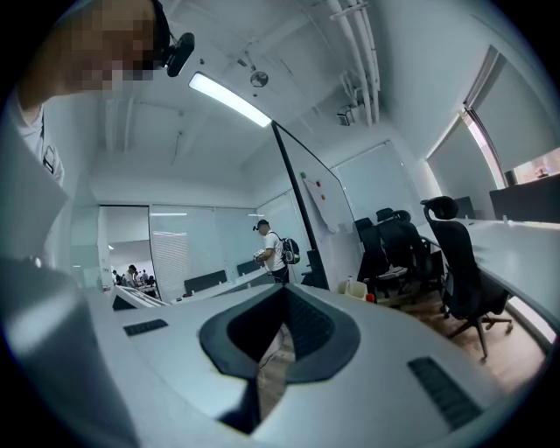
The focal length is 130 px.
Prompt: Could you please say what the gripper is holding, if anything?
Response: Nothing, it appears empty.

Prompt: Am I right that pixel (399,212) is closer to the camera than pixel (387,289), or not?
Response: yes

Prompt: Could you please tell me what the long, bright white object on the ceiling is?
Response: It is a ceiling light.

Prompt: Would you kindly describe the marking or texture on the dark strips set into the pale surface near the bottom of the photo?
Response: The dark strips have a ribbed texture of fine parallel lines.

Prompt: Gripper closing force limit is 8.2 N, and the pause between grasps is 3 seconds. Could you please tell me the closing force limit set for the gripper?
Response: The gripper's closing force limit is 8.2 N.

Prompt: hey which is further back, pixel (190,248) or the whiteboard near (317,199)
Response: pixel (190,248)

